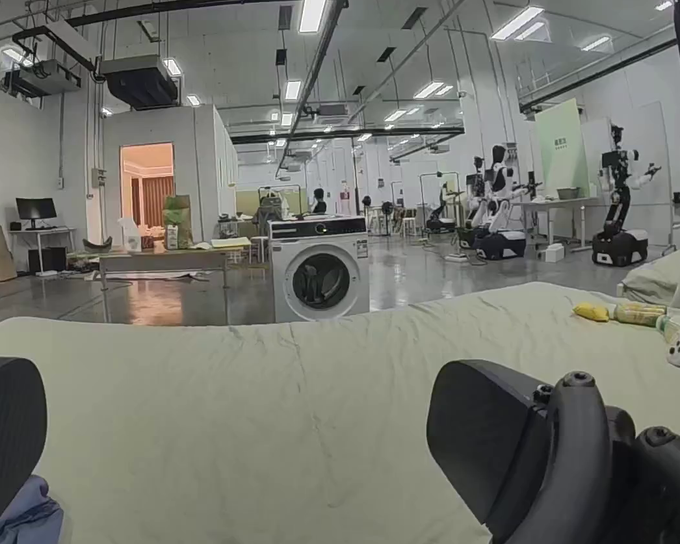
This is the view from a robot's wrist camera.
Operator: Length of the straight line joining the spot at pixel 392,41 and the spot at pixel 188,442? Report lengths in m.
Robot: Roughly 10.111 meters.
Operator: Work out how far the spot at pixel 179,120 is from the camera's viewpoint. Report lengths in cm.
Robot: Somewhere near 616.5 centimeters.
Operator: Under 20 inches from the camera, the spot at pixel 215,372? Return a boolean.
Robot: False
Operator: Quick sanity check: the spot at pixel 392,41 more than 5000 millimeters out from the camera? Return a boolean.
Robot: True
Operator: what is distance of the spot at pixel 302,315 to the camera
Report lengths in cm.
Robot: 223.6 centimeters or so.
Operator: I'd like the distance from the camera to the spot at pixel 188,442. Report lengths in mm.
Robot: 516 millimeters.
